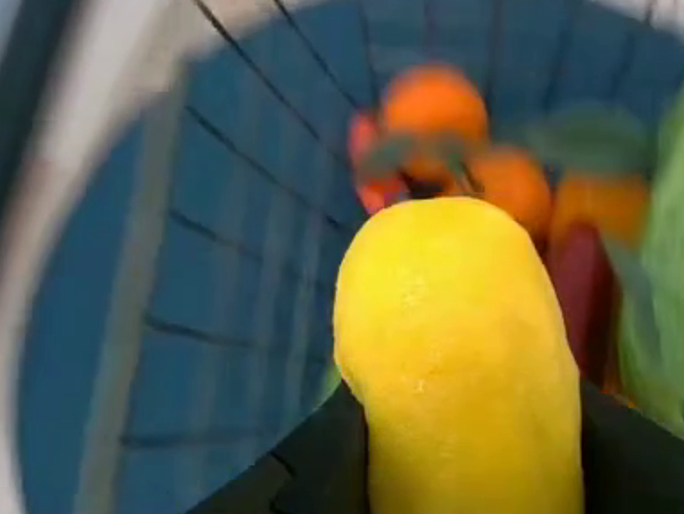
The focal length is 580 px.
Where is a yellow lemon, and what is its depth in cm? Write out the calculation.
Position in the image: (451, 390)
Endpoints: (365, 418), (580, 406)
Span in the image = sqrt((580 - 365)^2 + (418 - 406)^2) = 215 px
Physical span ≈ 3.2 cm
Depth = focal length * physical span / span in the image = 580 * 3.2 / 215 = 8.6 cm
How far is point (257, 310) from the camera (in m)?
0.265
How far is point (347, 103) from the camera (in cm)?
27.9
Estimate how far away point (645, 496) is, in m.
0.066
